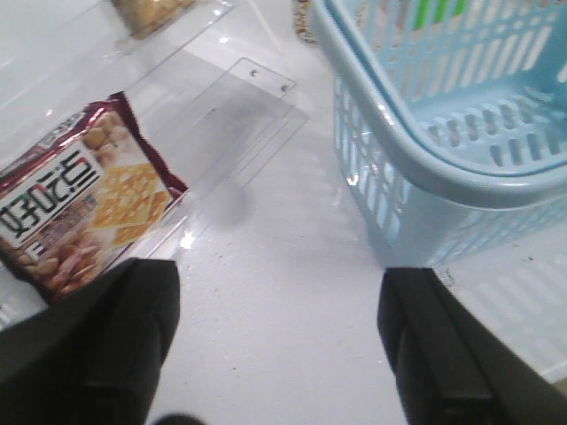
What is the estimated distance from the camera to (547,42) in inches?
18.03

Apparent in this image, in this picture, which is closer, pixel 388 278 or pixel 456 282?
pixel 388 278

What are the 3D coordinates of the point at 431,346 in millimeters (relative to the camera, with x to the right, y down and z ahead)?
(27, 28, 81)

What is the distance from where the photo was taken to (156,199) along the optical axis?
0.393 meters

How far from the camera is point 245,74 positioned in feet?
1.773

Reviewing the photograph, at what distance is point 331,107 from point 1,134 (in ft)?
1.240

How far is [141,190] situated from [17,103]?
26.8 centimetres

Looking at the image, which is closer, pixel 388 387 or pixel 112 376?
pixel 112 376

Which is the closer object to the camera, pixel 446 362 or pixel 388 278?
pixel 446 362

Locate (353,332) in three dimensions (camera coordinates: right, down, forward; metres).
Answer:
(0.057, 0.115, 0.359)

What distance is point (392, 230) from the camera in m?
0.352

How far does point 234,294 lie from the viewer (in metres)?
0.382

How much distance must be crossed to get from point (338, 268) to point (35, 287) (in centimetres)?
24.6

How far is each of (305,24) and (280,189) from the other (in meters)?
0.233

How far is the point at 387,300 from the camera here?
0.340 ft

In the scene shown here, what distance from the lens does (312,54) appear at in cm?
55.8

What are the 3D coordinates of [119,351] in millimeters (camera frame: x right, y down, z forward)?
(-30, 29, 79)

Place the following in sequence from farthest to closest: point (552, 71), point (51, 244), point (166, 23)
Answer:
1. point (552, 71)
2. point (166, 23)
3. point (51, 244)

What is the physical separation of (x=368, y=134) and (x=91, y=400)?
0.923ft

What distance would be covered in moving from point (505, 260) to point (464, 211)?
0.154 metres

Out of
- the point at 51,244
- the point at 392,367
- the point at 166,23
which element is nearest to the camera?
the point at 392,367

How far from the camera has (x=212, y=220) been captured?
1.396 ft

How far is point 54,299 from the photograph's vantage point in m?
0.346
